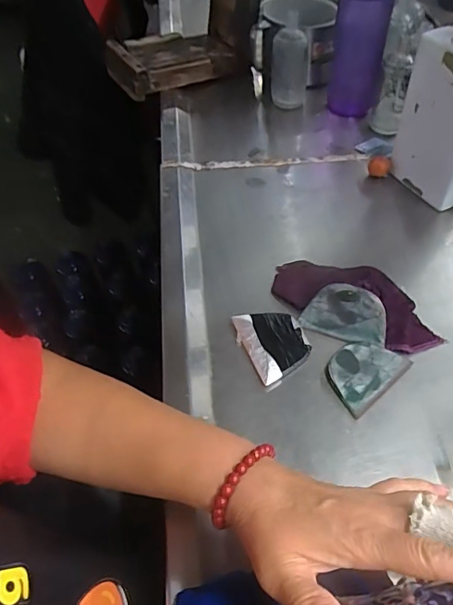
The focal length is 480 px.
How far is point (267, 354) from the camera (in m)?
0.461
